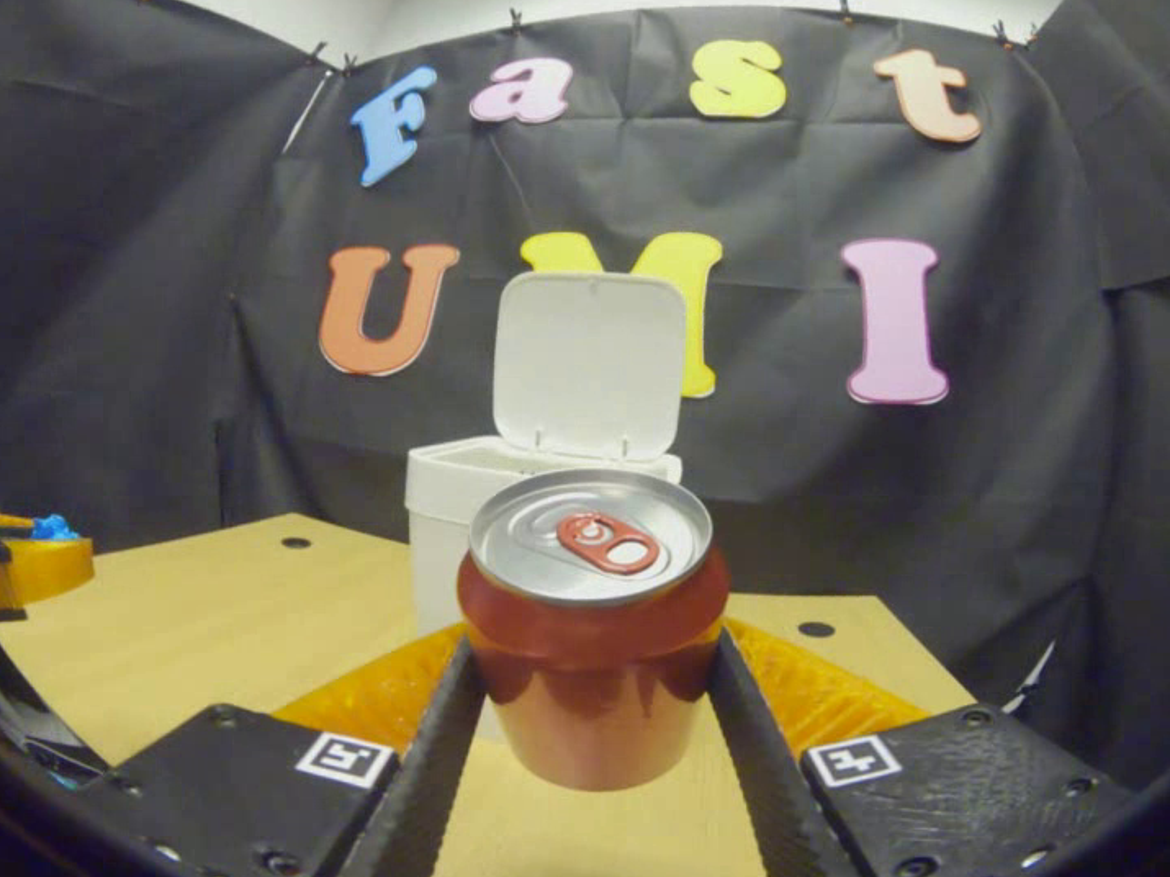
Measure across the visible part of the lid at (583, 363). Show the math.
True span ≈ 18.8 cm
Edges: (494, 355), (681, 372)
Span in the image = √((681 − 494)² + (372 − 355)²) = 188 px
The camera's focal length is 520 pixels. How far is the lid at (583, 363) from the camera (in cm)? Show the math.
Depth = focal length × true span / span in the image = 520 × 18.8 / 188 = 52.0 cm
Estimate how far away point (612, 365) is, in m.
0.503
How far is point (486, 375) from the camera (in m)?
0.889
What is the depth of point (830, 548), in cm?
73.7
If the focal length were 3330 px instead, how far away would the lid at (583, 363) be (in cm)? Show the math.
Depth = focal length × true span / span in the image = 3330 × 18.8 / 188 = 333.0 cm
